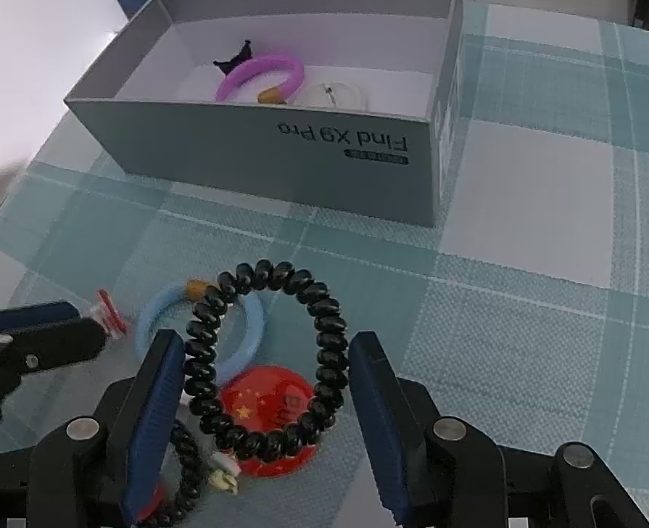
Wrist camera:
Looking at this photo, what's the depth of the spot at pixel (393, 106)? Answer in meters. Reply in plain English.
About 0.214 meters from the camera.
Between the spot at pixel (340, 241) and the spot at pixel (9, 376), which is nearer the lens? Reply in plain English.
The spot at pixel (9, 376) is in front.
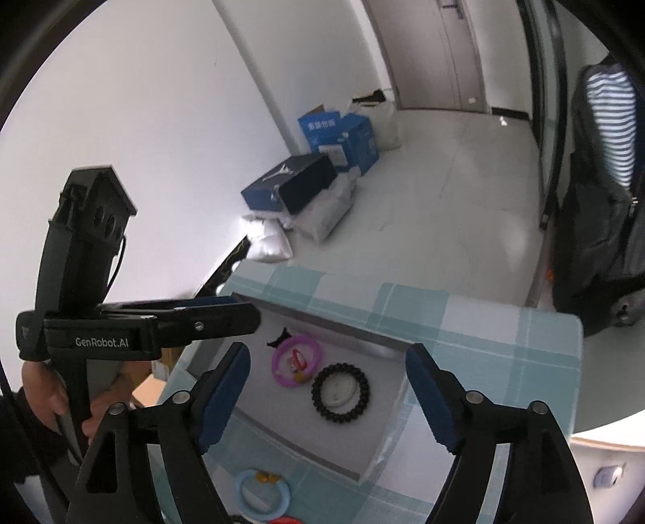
Looking at this photo, what's the depth of the spot at pixel (247, 427)? Answer in meters. Reply in plain English.
About 0.204 meters from the camera.
Between the spot at pixel (192, 181) and the spot at pixel (374, 446), which is nearer the lens? Reply in plain English.
The spot at pixel (374, 446) is in front.
